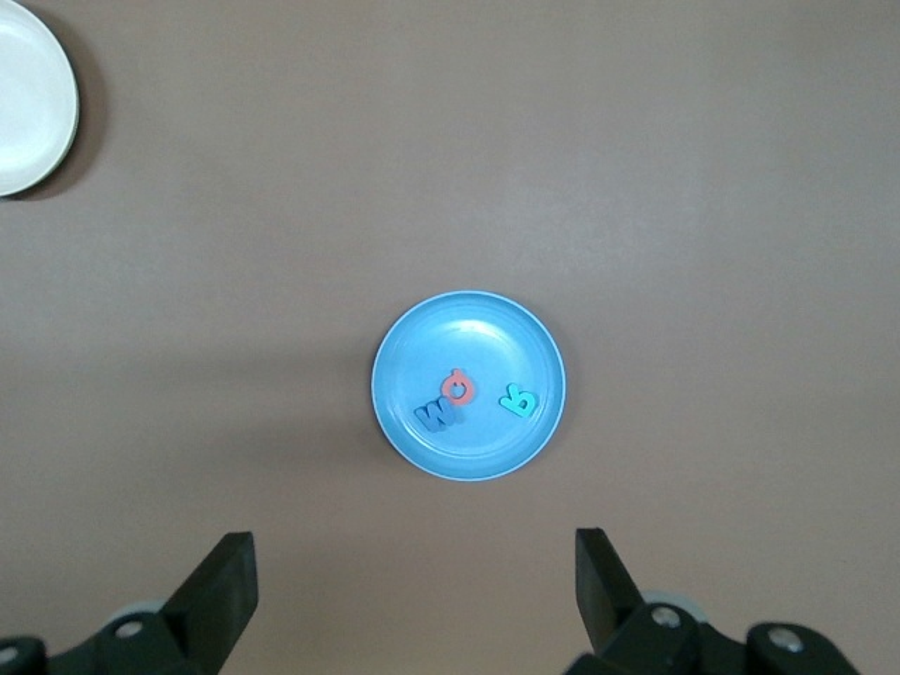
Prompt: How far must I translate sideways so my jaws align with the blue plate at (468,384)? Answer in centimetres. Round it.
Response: right by 3

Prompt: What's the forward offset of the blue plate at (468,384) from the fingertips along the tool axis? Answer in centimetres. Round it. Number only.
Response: 40

